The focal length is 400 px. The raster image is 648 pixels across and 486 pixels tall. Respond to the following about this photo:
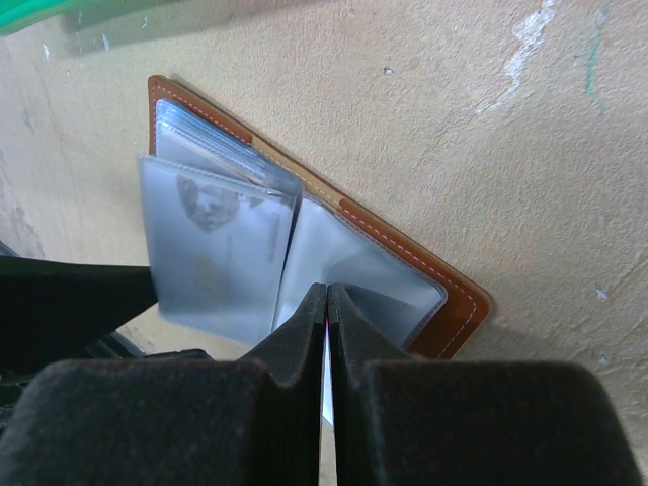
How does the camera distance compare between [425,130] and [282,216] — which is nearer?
[425,130]

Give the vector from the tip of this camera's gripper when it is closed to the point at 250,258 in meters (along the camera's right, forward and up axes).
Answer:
(-0.031, 0.011, 0.012)

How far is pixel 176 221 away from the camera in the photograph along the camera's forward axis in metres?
0.164

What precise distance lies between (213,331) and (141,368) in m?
0.168

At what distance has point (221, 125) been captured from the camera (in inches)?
5.93

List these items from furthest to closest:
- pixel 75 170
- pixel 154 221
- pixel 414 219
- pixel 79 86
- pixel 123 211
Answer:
pixel 75 170 > pixel 123 211 > pixel 79 86 > pixel 154 221 > pixel 414 219

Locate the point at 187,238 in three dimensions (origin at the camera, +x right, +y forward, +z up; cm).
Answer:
(-6.0, 16.6, 0.4)

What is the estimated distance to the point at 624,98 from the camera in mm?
81

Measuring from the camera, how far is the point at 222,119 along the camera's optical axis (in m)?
0.151

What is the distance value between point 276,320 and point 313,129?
3.44 inches

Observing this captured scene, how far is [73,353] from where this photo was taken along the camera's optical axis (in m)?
0.178

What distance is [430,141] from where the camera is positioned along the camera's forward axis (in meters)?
0.110

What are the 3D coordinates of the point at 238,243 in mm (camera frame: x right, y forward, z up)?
(-36, 157, 2)

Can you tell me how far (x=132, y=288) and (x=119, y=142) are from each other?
0.293 ft

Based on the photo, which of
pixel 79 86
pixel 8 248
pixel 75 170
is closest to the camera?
pixel 79 86

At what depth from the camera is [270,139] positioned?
0.146 metres

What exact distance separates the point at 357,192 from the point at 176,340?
0.672 feet

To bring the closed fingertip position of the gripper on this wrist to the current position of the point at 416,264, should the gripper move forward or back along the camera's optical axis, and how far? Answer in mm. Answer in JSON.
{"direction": "back", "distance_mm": 24}

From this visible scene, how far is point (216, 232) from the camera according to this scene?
0.158 meters

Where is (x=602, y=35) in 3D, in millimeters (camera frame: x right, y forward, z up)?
(55, 79, 43)

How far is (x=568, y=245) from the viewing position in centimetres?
9.8

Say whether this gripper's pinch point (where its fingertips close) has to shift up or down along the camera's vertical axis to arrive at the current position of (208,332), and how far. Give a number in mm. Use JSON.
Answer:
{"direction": "down", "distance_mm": 26}

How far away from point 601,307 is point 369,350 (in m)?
0.063

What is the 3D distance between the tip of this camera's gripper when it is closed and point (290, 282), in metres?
0.020

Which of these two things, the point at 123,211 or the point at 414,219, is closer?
the point at 414,219

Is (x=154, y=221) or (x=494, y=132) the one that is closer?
(x=494, y=132)

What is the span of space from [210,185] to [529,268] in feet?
0.362
